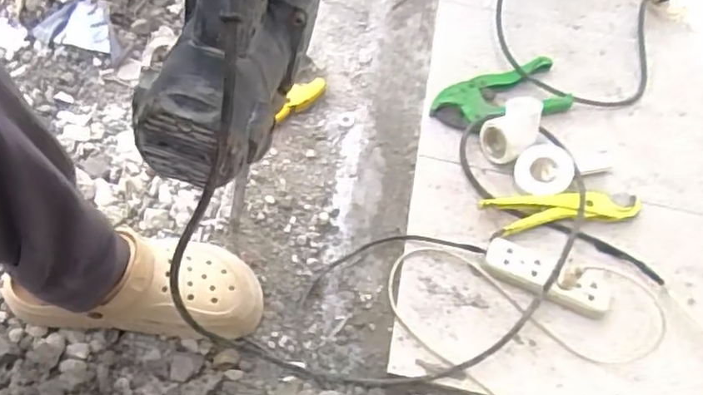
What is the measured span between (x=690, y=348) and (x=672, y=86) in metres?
0.400

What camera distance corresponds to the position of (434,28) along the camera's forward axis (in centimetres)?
99.6

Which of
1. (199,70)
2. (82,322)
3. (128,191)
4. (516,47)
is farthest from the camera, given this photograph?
(516,47)

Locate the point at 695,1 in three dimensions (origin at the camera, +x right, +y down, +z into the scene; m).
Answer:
(0.520, -0.298, 1.066)

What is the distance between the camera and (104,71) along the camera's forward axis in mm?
885

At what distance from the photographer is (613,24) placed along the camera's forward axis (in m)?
1.032

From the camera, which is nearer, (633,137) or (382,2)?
(633,137)

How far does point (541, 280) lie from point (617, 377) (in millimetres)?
132

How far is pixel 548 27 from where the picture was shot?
3.318 feet

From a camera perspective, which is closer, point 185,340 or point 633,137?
point 185,340

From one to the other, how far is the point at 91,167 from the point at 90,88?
133 mm

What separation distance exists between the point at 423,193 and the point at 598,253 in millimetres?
220

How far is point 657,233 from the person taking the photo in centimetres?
84.0

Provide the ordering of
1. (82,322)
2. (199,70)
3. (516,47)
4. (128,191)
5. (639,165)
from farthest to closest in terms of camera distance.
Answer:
(516,47)
(639,165)
(128,191)
(82,322)
(199,70)

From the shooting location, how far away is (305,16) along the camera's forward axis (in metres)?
0.449

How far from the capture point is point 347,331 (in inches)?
29.00

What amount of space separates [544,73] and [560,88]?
0.100ft

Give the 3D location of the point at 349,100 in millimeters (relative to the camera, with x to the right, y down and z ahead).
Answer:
(-5, -140, 934)

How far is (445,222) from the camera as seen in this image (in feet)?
2.651

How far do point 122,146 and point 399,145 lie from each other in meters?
0.376

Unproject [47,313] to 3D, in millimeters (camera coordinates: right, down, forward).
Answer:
(-334, 128, 658)

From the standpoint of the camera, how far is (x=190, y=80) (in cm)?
38.1

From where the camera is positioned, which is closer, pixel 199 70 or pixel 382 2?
pixel 199 70
